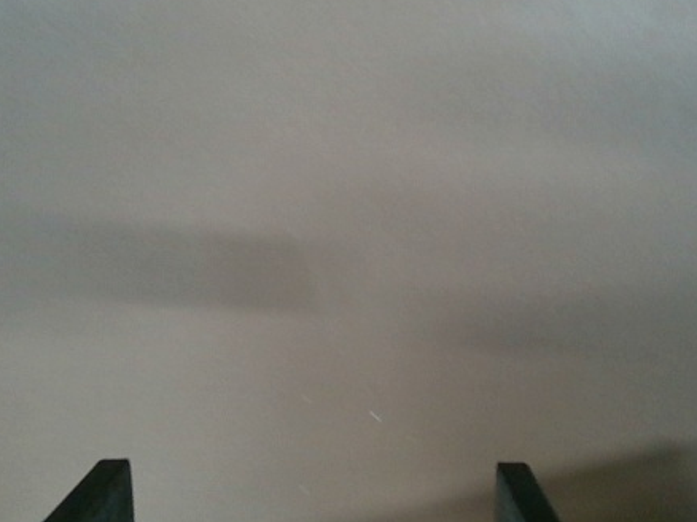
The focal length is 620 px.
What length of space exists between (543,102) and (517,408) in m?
0.15

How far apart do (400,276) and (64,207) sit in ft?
0.49

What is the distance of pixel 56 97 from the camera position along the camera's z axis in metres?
0.25

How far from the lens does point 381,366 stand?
0.977 ft

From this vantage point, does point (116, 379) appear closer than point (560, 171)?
No

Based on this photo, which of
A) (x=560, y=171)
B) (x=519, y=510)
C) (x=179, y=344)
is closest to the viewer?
(x=519, y=510)

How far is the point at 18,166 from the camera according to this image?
0.26 m

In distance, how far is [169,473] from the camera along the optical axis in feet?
1.05

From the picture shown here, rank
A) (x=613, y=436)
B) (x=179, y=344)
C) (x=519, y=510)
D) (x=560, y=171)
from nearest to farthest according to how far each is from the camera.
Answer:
1. (x=519, y=510)
2. (x=560, y=171)
3. (x=179, y=344)
4. (x=613, y=436)

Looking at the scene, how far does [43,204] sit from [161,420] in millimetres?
119

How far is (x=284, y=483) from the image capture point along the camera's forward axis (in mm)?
324

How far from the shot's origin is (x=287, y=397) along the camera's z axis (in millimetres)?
304

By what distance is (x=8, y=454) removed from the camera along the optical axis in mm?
315

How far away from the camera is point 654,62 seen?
0.24 metres

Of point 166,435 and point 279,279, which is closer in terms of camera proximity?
point 279,279

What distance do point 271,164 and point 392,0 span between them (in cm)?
8.1

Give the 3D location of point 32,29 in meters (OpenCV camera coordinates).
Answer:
(-0.123, -0.090, 0.238)

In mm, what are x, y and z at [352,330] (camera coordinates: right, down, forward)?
(2, 33, 290)

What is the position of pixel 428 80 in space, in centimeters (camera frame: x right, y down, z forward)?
(3.2, -7.2, 24.7)

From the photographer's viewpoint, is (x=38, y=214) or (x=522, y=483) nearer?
(x=522, y=483)

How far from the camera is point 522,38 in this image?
241 mm

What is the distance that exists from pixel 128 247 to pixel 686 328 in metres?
0.26

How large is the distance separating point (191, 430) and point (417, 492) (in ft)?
0.41
